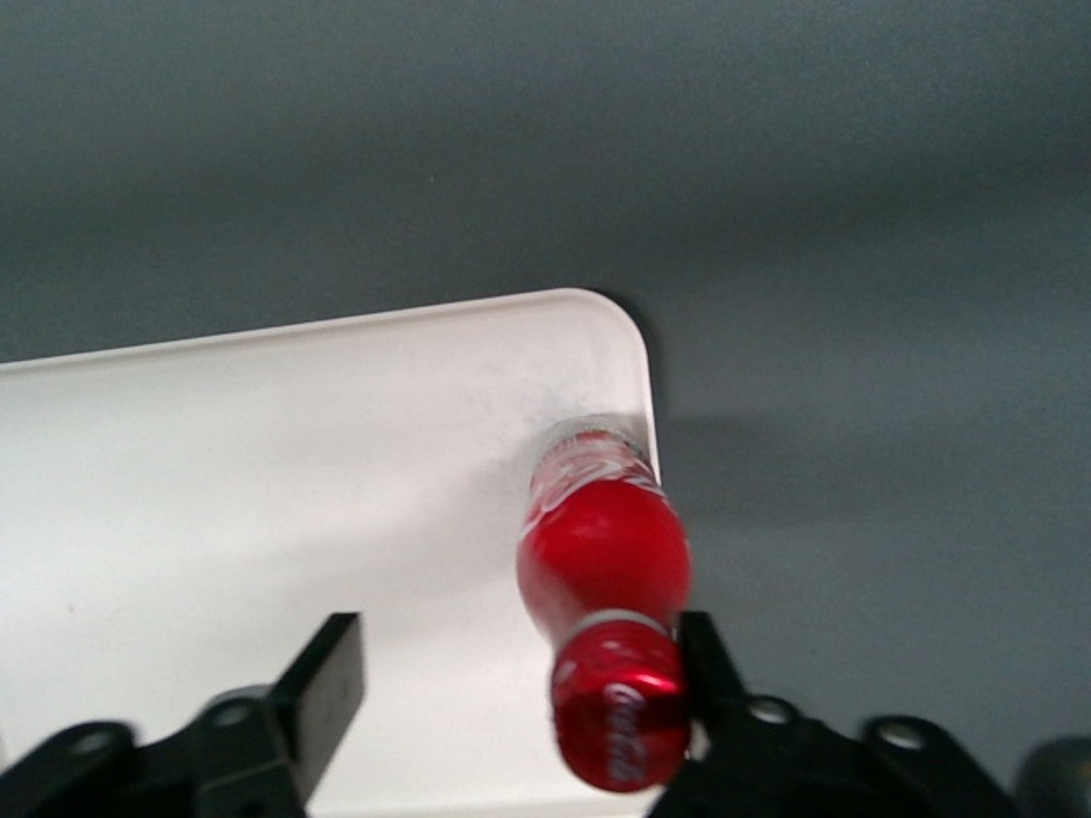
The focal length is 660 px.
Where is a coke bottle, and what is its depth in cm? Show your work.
Pixel: (604, 553)
Edge pixels: (525, 604), (684, 604)
Apparent size = 684 - 525 = 159 px
Real size: about 4.1 cm
Depth = focal length * real size / apparent size = 660 * 4.1 / 159 = 17.0 cm
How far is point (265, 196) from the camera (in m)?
0.29
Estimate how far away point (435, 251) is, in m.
0.29
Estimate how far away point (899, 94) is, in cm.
26.9
